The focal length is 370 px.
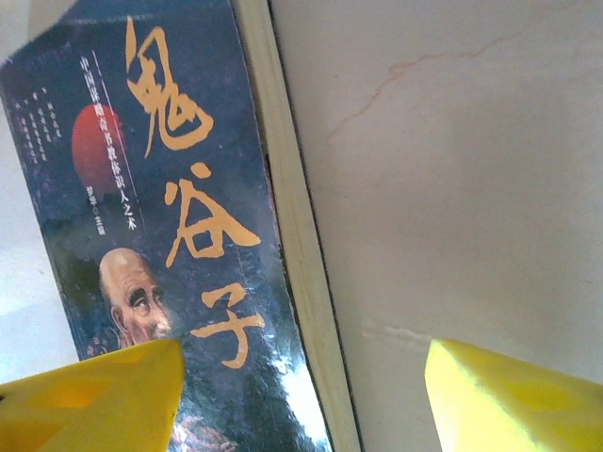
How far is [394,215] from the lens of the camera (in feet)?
0.37

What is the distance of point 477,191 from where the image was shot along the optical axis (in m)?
0.10

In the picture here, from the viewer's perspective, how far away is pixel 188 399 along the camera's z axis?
15.3 centimetres

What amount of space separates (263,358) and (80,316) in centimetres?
10.7

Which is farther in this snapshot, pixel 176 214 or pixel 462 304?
pixel 176 214

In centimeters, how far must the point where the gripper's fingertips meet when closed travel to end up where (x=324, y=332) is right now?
3.4

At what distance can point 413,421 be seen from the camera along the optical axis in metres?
0.12

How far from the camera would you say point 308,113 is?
118mm

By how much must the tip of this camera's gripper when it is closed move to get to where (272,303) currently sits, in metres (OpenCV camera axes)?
(-0.010, -0.008, 0.030)

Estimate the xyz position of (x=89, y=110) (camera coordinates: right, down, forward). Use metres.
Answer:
(-0.082, -0.045, 0.143)

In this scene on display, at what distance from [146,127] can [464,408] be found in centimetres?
12.7

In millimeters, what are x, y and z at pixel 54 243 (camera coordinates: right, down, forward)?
(-118, 8, 177)

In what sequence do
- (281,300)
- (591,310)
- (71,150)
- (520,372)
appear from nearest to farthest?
1. (520,372)
2. (591,310)
3. (281,300)
4. (71,150)

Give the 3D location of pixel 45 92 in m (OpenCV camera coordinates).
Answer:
(-0.107, -0.056, 0.154)

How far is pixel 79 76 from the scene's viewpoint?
0.465 ft

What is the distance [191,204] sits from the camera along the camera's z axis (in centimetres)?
12.9

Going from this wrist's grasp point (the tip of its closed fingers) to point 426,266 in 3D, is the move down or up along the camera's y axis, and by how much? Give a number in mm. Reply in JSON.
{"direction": "up", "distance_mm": 22}

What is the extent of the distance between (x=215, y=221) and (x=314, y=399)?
0.229 ft

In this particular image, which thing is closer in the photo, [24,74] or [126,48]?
[126,48]

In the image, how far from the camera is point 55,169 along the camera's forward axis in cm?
16.2

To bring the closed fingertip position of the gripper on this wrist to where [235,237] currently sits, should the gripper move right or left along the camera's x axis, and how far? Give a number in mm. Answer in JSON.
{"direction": "left", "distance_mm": 23}

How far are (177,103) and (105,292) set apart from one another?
0.312 feet

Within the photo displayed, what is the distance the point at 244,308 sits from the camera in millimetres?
129

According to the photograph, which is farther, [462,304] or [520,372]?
[462,304]

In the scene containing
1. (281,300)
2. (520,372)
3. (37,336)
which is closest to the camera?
(520,372)

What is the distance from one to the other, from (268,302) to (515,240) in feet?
0.25

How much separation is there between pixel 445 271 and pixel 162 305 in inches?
4.23
